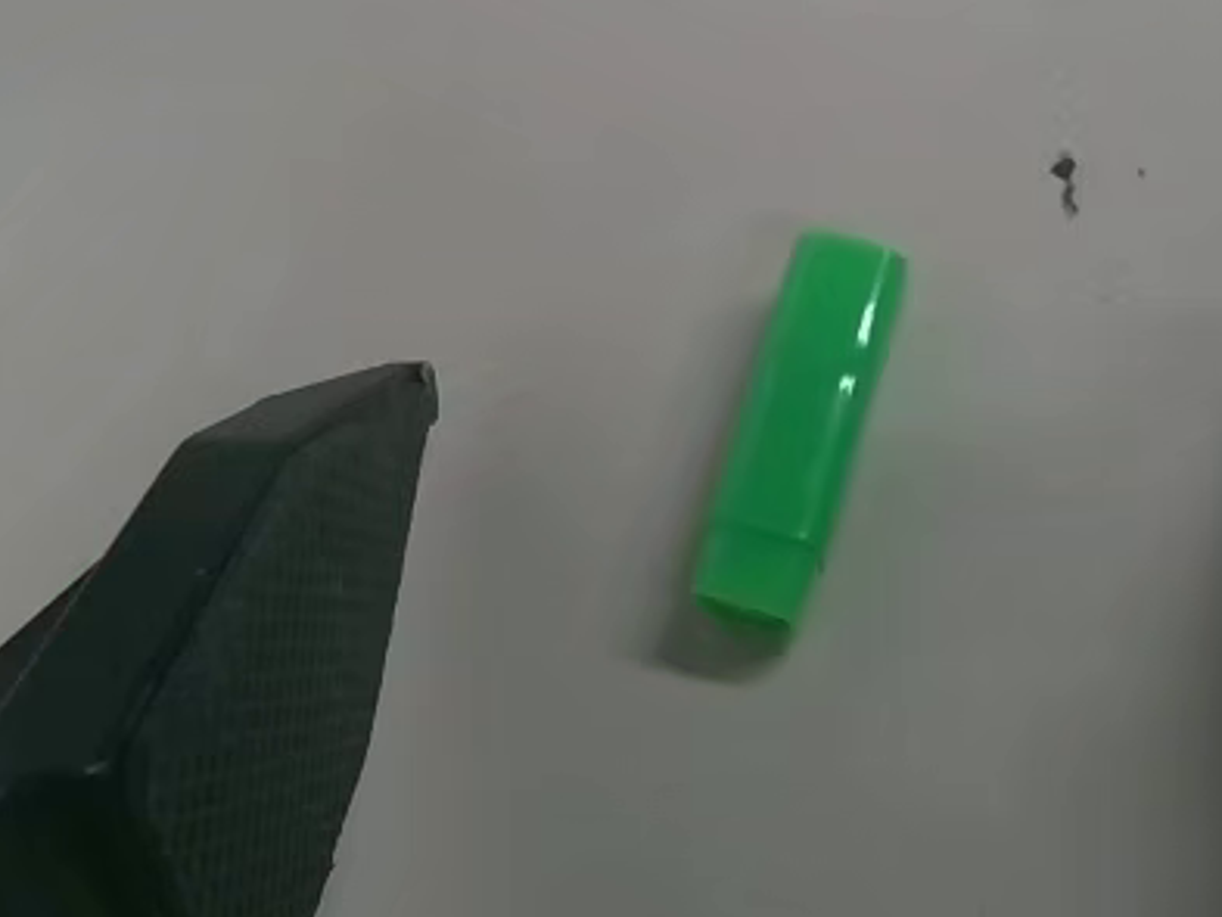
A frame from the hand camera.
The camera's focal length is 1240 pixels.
Whats the length of the bright green cap
(in metres) Round it.
0.03m
